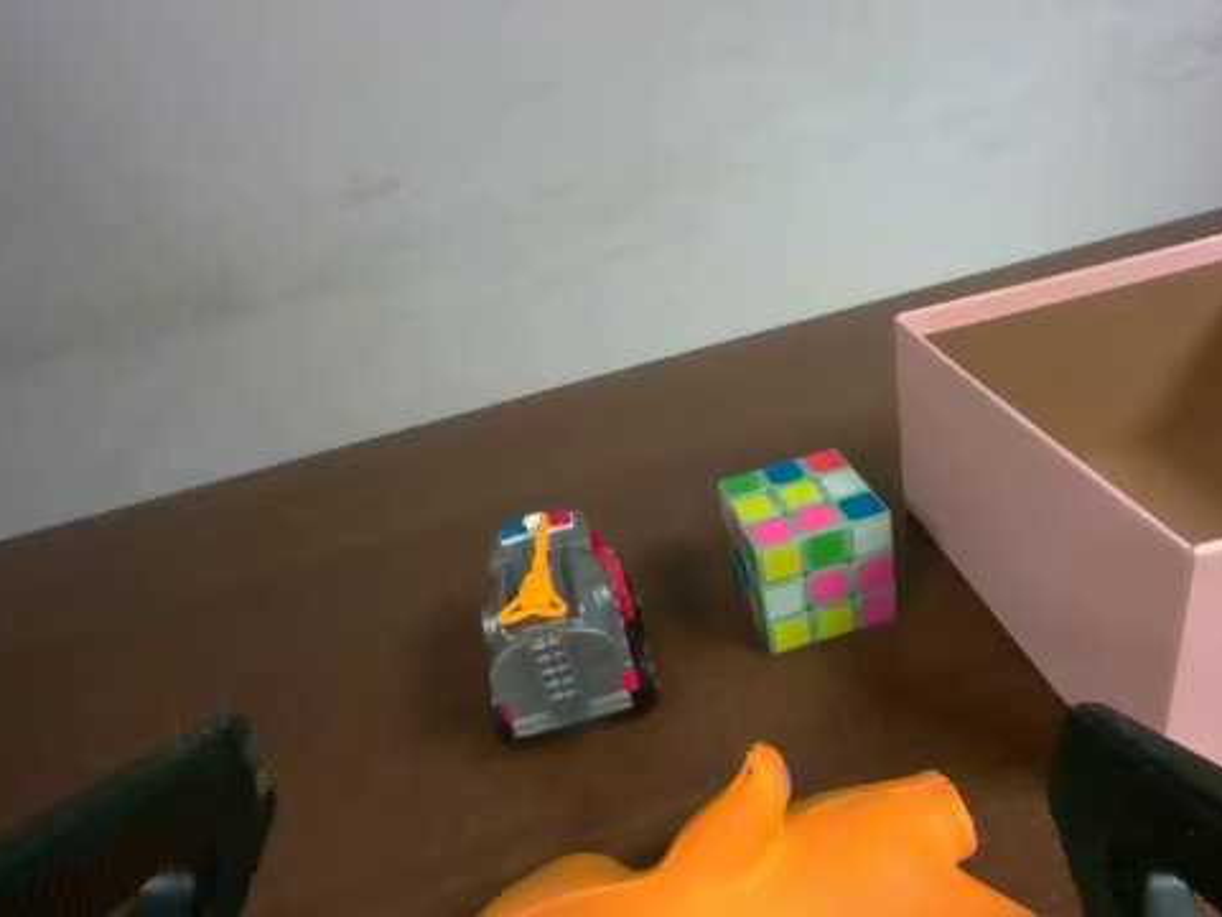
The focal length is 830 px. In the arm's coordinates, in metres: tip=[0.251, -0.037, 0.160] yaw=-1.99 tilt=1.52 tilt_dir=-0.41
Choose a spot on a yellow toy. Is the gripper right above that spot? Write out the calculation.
Yellow toy: at (859, 854)
Spot straight below the gripper: below the picture
Offset right in the picture ≈ 0.027 m
Offset up in the picture ≈ 0.067 m
Picture right, in the arm's axes = (cos(yaw), sin(yaw)) = (cos(-1.99), sin(-1.99)) = (-0.407, -0.913)
Picture up, in the arm's axes = (-sin(yaw), cos(yaw)) = (0.913, -0.407)
Move = offset right × picture right + offset up × picture up = 0.027 × (-0.407, -0.913) + 0.067 × (0.913, -0.407) = (0.050, -0.052) m
Goal = tip + move = (0.251, -0.037) + (0.050, -0.052) = (0.301, -0.089) m
Distance to move = √(0.050² + (-0.052)²) = 0.072 m
Lined up (within 0.02 m)? 0.072 ≥ 0.02, so no
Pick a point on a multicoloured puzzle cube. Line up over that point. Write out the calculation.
Multicoloured puzzle cube: at (803, 510)
Spot straight below the gripper: below the picture
Offset right in the picture ≈ 0.035 m
Offset up in the picture ≈ 0.217 m
Picture right, in the arm's axes = (cos(yaw), sin(yaw)) = (cos(-1.99), sin(-1.99)) = (-0.407, -0.913)
Picture up, in the arm's axes = (-sin(yaw), cos(yaw)) = (0.913, -0.407)
Move = offset right × picture right + offset up × picture up = 0.035 × (-0.407, -0.913) + 0.217 × (0.913, -0.407) = (0.184, -0.120) m
Goal = tip + move = (0.251, -0.037) + (0.184, -0.120) = (0.435, -0.157) m
Distance to move = √(0.184² + (-0.120)²) = 0.220 m
Lined up to begin with (within 0.02 m)? 0.220 ≥ 0.02, so no
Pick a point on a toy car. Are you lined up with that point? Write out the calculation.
Toy car: at (566, 638)
Spot straight below the gripper: below the picture
Offset right in the picture ≈ -0.057 m
Offset up in the picture ≈ 0.155 m
Picture right, in the arm's axes = (cos(yaw), sin(yaw)) = (cos(-1.99), sin(-1.99)) = (-0.407, -0.913)
Picture up, in the arm's axes = (-sin(yaw), cos(yaw)) = (0.913, -0.407)
Move = offset right × picture right + offset up × picture up = -0.057 × (-0.407, -0.913) + 0.155 × (0.913, -0.407) = (0.165, -0.011) m
Goal = tip + move = (0.251, -0.037) + (0.165, -0.011) = (0.416, -0.048) m
Distance to move = √(0.165² + (-0.011)²) = 0.165 m
Lined up (within 0.02 m)? 0.165 ≥ 0.02, so no
